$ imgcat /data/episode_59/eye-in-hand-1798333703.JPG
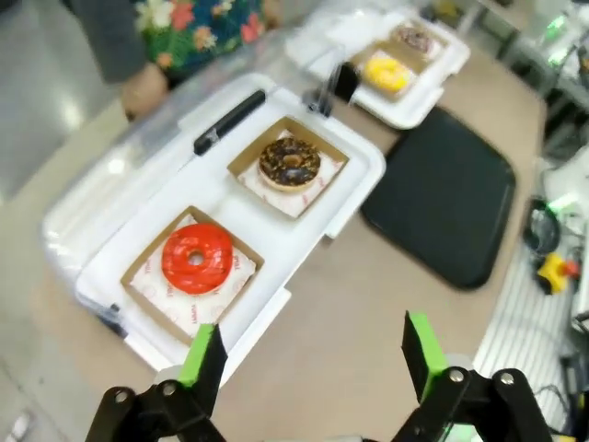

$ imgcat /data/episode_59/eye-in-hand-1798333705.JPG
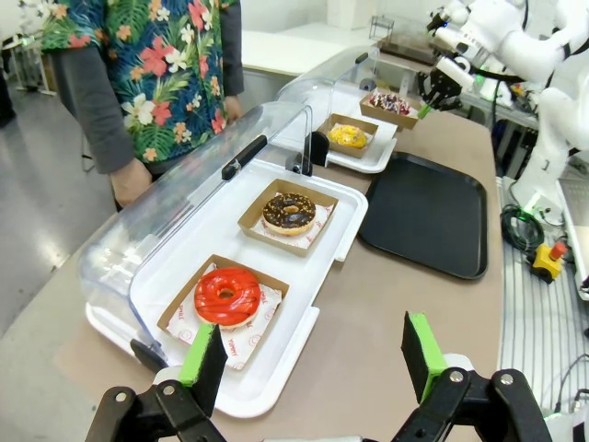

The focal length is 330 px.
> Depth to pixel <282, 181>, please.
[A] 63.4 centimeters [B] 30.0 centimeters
A
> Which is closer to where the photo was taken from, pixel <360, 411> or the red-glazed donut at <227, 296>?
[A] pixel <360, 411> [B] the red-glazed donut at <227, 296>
A
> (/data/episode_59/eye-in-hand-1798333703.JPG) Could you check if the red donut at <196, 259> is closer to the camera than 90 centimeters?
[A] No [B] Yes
B
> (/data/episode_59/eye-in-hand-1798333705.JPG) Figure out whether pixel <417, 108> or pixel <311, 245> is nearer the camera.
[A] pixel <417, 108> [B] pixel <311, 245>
B
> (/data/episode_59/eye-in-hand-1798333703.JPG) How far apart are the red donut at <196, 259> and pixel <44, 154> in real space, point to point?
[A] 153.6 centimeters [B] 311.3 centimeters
A
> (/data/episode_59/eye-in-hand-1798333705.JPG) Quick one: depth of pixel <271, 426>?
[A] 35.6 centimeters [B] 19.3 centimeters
A
